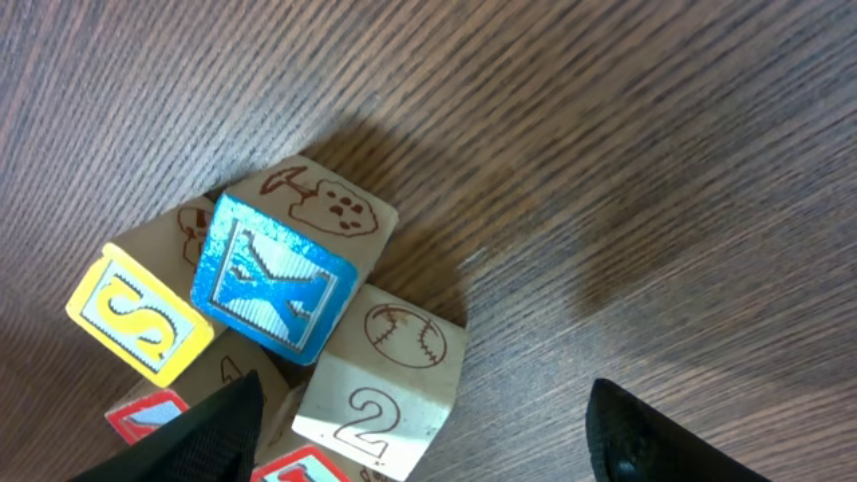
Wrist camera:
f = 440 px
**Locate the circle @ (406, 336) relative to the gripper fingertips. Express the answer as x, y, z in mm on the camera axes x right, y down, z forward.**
[-4, -12, 8]

